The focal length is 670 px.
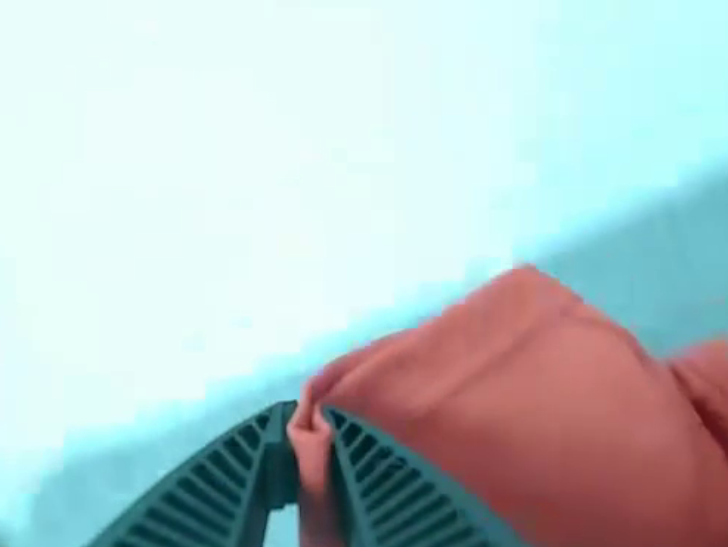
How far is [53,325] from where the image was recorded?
1.726ft

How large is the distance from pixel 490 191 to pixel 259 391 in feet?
0.821

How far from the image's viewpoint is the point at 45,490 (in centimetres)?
60.4

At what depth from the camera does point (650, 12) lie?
422mm

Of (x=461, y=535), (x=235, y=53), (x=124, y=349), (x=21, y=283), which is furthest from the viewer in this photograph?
(x=124, y=349)

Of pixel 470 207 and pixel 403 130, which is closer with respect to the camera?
pixel 403 130

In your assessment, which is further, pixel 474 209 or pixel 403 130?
pixel 474 209

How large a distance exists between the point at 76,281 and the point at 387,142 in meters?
0.256

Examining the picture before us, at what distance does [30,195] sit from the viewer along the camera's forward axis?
0.451 meters

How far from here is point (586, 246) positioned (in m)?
0.496

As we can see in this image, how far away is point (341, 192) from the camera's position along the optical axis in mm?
476

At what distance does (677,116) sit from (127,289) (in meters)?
0.414

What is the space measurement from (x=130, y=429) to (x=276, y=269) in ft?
0.743

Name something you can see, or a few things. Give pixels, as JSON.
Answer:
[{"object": "red shirt", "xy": [539, 439]}]

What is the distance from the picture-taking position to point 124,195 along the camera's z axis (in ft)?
1.503

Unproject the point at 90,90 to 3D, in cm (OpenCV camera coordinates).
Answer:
(-16.7, -11.1, 41.0)

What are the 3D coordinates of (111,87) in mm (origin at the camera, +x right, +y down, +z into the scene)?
(-154, -113, 409)

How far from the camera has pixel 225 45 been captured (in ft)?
1.314
